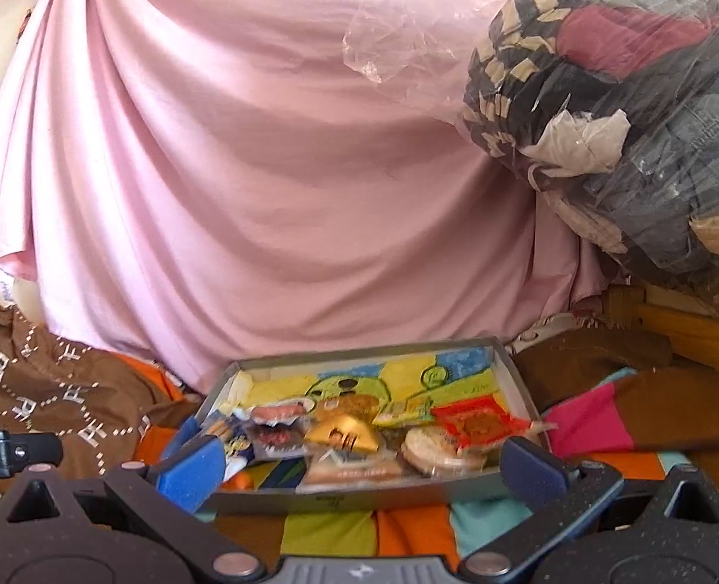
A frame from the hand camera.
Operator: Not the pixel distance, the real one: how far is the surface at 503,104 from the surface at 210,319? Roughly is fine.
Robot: 451 millimeters.
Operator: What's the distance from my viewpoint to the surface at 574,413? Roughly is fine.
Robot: 329 millimeters.
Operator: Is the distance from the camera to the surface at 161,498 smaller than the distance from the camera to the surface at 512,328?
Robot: Yes.
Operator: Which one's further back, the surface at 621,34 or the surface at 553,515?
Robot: The surface at 621,34.
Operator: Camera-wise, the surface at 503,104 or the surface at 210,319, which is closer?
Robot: The surface at 503,104.
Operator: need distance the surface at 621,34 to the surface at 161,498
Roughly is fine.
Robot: 445 millimeters.
